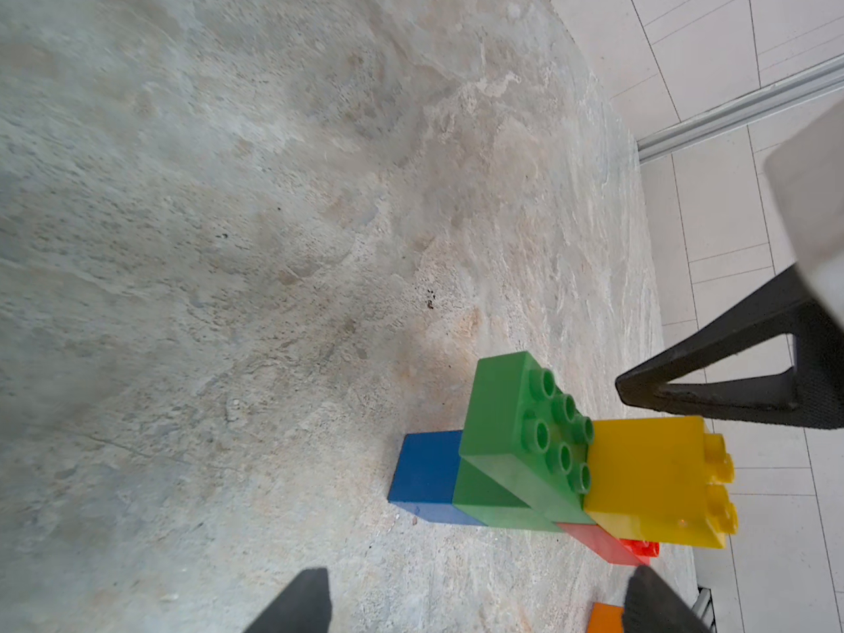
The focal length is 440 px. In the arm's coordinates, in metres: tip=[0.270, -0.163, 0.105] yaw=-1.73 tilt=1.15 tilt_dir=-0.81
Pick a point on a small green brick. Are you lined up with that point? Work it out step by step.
Small green brick: at (518, 425)
Going straight down, the gripper lands at: (253, 555)
Gap right in the image ≈ 0.021 m
Gap up in the image ≈ 0.034 m
Image right, in the arm's axes = (cos(yaw), sin(yaw)) = (cos(-1.73), sin(-1.73)) = (-0.159, -0.987)
Image up, in the arm's axes = (-sin(yaw), cos(yaw)) = (0.987, -0.159)
Move = gap right × image right + gap up × image up = 0.021 × (-0.159, -0.987) + 0.034 × (0.987, -0.159) = (0.030, -0.026) m
Goal = tip + move = (0.270, -0.163) + (0.030, -0.026) = (0.300, -0.189) m
Distance to move = √(0.030² + (-0.026)²) = 0.040 m
Lined up (within 0.02 m)? 0.040 ≥ 0.02, so no
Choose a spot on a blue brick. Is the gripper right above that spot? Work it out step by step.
Blue brick: at (422, 486)
Going straight down, the gripper lands at: (253, 555)
Gap right in the image ≈ 0.061 m
Gap up in the image ≈ 0.021 m
Image right, in the arm's axes = (cos(yaw), sin(yaw)) = (cos(-1.73), sin(-1.73)) = (-0.159, -0.987)
Image up, in the arm's axes = (-sin(yaw), cos(yaw)) = (0.987, -0.159)
Move = gap right × image right + gap up × image up = 0.061 × (-0.159, -0.987) + 0.021 × (0.987, -0.159) = (0.011, -0.064) m
Goal = tip + move = (0.270, -0.163) + (0.011, -0.064) = (0.281, -0.227) m
Distance to move = √(0.011² + (-0.064)²) = 0.065 m
Lined up (within 0.02 m)? 0.065 ≥ 0.02, so no
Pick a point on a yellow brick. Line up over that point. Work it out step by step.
Yellow brick: at (659, 464)
Going straight down, the gripper lands at: (253, 555)
Gap right in the image ≈ 0.064 m
Gap up in the image ≈ 0.025 m
Image right, in the arm's axes = (cos(yaw), sin(yaw)) = (cos(-1.73), sin(-1.73)) = (-0.159, -0.987)
Image up, in the arm's axes = (-sin(yaw), cos(yaw)) = (0.987, -0.159)
Move = gap right × image right + gap up × image up = 0.064 × (-0.159, -0.987) + 0.025 × (0.987, -0.159) = (0.014, -0.067) m
Goal = tip + move = (0.270, -0.163) + (0.014, -0.067) = (0.284, -0.230) m
Distance to move = √(0.014² + (-0.067)²) = 0.068 m
Lined up before the move (within 0.02 m)? 0.068 ≥ 0.02, so no
